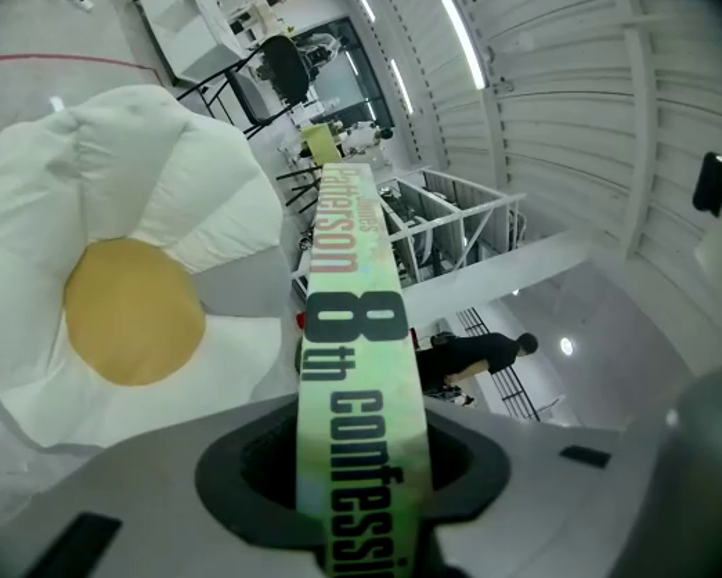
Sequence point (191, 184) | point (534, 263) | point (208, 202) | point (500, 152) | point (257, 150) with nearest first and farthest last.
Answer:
point (191, 184), point (208, 202), point (534, 263), point (257, 150), point (500, 152)

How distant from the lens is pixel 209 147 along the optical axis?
40.3 centimetres

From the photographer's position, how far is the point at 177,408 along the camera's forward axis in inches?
14.60

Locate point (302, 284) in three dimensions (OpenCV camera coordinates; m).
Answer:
(-0.504, -0.042, 1.748)

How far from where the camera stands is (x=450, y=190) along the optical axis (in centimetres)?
250.1

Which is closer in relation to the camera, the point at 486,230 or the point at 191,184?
the point at 191,184

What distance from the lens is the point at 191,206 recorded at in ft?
1.503

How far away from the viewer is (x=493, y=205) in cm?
145.9

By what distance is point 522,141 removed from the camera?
2068mm

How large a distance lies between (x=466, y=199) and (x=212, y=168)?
2506mm

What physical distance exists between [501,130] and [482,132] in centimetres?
58.3

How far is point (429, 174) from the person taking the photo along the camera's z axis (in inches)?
116.50

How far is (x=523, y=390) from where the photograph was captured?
5.727m

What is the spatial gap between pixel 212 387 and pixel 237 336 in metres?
0.187

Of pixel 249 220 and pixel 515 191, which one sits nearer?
pixel 249 220

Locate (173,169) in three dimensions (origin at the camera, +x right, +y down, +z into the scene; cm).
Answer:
(-45.4, -29.8, 36.0)

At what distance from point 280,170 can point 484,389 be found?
8.189 metres

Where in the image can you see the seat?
(115, 213)
